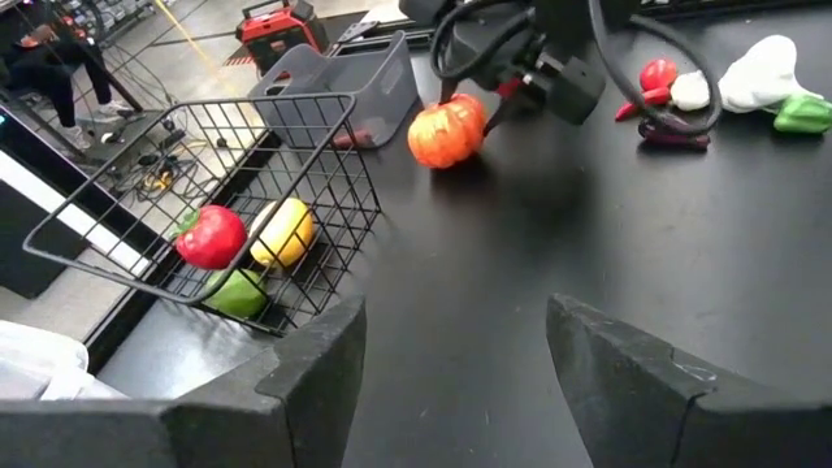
Along the gripper's pointing direction, how far is the fingertip plane from the red pepper near [212, 235]?
[A] 0.156 meters
[B] 0.306 meters
[B]
Is the red pepper near [212, 235] located on the left relative to the gripper in this image?
[A] No
[B] Yes
[B]
